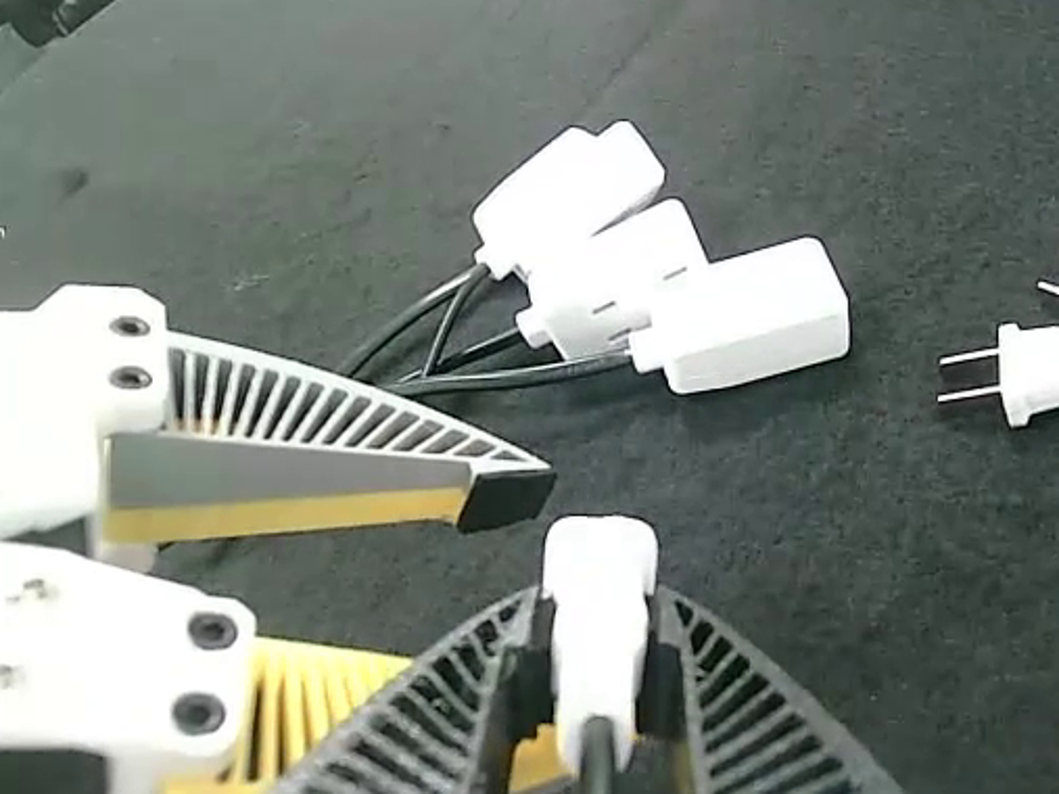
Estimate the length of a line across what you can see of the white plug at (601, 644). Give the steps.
Actual size ~ 1.2 cm
Endpoints: (551, 642), (645, 647)
Size in pixels = sqrt((645 - 551)**2 + (647 - 642)**2) = 94 px
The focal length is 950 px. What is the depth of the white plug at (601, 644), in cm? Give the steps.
Depth = focal length * actual size / size in pixels = 950 * 1.2 / 94 = 12.1 cm
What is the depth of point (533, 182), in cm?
28.1
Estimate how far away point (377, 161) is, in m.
0.35
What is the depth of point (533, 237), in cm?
26.7
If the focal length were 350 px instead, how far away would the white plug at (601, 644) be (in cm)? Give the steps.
Depth = focal length * actual size / size in pixels = 350 * 1.2 / 94 = 4.5 cm
